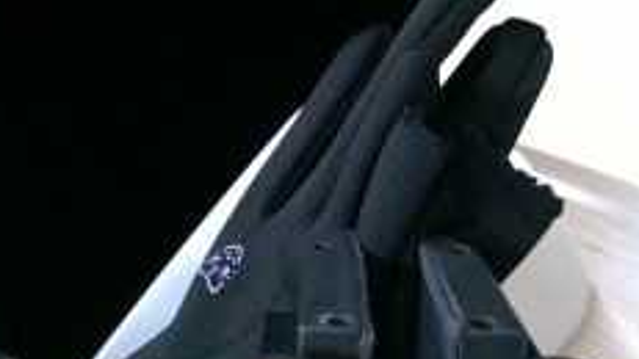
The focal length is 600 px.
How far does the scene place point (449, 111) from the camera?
122 millimetres

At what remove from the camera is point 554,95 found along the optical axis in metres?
0.394

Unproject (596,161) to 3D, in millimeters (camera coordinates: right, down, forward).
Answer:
(158, -10, 343)

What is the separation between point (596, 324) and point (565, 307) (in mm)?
31

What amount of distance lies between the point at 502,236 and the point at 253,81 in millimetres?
935

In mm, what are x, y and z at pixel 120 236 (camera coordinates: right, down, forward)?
(-333, 96, 1007)

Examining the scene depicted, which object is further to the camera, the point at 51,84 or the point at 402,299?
the point at 51,84

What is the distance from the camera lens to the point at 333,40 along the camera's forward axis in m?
1.051

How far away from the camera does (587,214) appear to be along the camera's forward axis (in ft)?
1.069

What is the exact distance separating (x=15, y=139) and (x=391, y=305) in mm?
933

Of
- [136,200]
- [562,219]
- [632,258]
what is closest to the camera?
[632,258]

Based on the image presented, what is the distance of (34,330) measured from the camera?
100.9 cm

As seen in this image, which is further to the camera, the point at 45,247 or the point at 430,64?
the point at 45,247

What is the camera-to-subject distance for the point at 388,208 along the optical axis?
104 mm

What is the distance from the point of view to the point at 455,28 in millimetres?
119

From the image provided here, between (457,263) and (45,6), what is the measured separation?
919 millimetres

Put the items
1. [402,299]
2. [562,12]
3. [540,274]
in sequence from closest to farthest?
[402,299]
[540,274]
[562,12]

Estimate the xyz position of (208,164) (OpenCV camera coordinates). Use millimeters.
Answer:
(-187, -24, 1032)

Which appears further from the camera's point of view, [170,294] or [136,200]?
[136,200]

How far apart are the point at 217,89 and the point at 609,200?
76.8 cm

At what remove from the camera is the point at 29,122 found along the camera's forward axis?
91.1cm

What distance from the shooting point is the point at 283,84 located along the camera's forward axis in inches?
41.08
